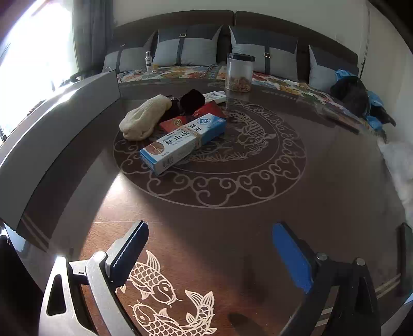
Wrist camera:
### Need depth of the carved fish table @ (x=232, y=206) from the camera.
approximately 176 millimeters

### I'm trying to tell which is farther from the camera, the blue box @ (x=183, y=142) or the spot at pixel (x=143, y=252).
the blue box @ (x=183, y=142)

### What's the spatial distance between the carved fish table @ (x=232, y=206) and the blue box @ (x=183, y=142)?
approximately 107 millimeters

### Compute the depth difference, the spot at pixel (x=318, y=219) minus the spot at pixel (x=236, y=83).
approximately -251 millimeters

